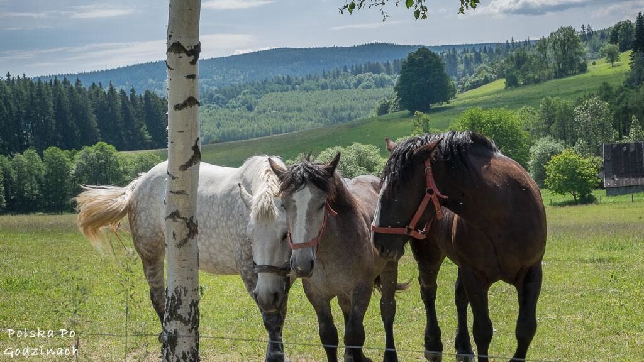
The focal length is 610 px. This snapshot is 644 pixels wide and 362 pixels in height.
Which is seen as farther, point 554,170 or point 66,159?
point 66,159

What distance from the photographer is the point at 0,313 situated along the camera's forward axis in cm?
1026

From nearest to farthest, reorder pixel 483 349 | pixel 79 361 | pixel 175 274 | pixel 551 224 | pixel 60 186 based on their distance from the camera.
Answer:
pixel 175 274
pixel 483 349
pixel 79 361
pixel 551 224
pixel 60 186

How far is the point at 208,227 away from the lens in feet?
24.1

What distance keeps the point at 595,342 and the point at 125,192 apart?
21.8 ft

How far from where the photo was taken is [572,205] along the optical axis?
52344 mm

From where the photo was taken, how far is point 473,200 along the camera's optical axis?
541 cm

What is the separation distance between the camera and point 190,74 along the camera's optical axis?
455 cm

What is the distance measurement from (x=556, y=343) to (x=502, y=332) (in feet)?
3.46

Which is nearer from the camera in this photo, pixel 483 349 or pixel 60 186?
pixel 483 349

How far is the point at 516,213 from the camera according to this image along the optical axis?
5.40m

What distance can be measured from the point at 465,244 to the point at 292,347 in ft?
11.6

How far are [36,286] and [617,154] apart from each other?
62833 millimetres

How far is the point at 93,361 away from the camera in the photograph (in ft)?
24.1

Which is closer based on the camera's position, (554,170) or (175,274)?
(175,274)

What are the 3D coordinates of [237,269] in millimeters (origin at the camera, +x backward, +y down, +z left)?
(-7008, 1013, 970)

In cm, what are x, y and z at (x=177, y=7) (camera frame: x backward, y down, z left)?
(-447, -127, 106)

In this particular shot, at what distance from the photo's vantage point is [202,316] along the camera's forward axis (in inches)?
416

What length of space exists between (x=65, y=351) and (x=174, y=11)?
15.8 ft

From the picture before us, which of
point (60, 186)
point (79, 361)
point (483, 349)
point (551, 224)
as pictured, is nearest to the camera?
point (483, 349)

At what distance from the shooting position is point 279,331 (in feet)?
19.5

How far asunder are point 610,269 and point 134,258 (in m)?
12.2

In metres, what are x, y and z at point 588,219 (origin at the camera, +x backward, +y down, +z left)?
(-36.47, 2.27, -15.92)
